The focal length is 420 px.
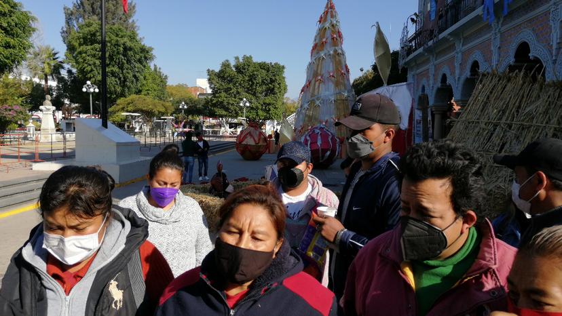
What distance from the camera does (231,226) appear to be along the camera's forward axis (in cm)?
174

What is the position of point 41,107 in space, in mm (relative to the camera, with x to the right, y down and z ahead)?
(-19137, -4045, 33312)

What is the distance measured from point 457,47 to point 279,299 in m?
16.0

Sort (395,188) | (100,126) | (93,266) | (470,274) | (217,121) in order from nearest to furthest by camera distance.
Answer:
1. (470,274)
2. (93,266)
3. (395,188)
4. (100,126)
5. (217,121)

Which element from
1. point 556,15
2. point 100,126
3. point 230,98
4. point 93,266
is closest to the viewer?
point 93,266

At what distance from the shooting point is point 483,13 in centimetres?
1233

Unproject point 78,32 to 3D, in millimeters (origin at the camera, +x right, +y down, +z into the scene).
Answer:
(-22347, -13888, 45938)

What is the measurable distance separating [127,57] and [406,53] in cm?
3291

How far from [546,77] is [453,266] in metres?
9.70

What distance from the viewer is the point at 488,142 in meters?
6.26

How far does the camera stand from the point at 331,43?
1508 cm

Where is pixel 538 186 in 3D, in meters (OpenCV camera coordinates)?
(1.46, 0.16, 2.36)

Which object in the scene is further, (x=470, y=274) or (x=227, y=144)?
(x=227, y=144)

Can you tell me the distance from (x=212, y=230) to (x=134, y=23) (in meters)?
57.6

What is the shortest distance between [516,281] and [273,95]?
56.4m

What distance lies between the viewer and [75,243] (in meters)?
1.86

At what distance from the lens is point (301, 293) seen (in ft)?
5.41

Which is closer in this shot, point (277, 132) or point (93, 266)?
point (93, 266)

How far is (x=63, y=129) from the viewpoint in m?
40.1

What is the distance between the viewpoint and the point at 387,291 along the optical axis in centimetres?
168

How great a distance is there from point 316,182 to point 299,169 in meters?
0.30

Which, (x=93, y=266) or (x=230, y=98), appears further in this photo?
(x=230, y=98)

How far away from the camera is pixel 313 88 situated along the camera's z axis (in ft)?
51.3
